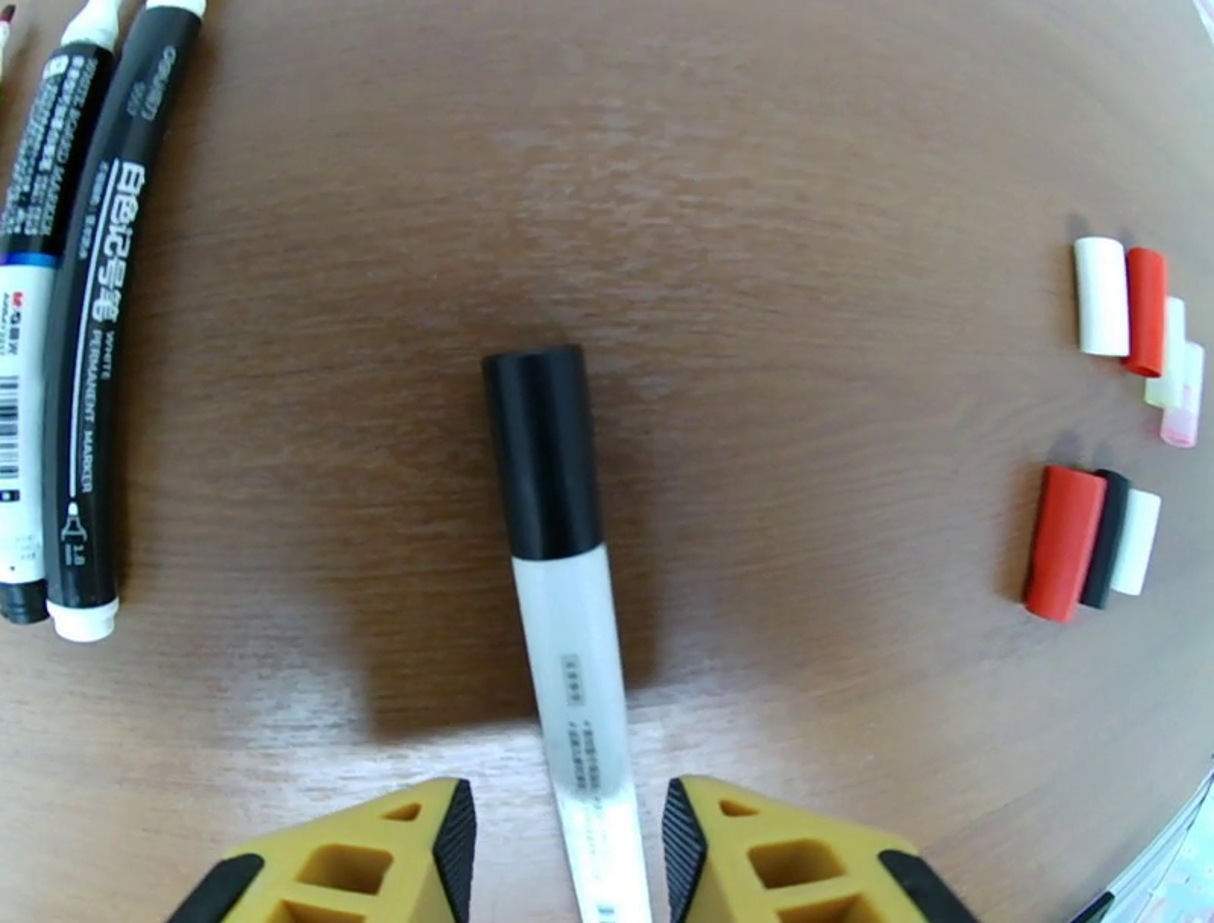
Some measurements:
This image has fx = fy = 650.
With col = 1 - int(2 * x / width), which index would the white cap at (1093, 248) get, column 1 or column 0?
column 0
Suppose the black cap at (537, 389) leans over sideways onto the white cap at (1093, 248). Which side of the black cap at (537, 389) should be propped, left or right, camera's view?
right
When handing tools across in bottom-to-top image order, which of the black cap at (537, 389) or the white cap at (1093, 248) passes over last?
the white cap
